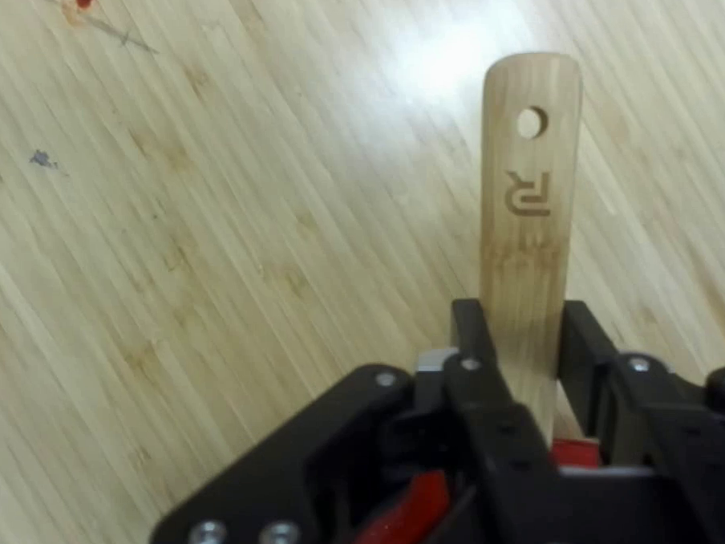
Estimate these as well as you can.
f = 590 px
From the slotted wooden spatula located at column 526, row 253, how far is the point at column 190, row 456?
17.8 cm
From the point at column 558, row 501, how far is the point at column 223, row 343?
19.8 cm
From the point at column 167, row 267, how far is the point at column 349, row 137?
9.4 cm
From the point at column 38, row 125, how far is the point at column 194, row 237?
7.9 cm
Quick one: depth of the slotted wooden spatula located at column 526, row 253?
15.1 cm
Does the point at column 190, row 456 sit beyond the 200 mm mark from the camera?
yes
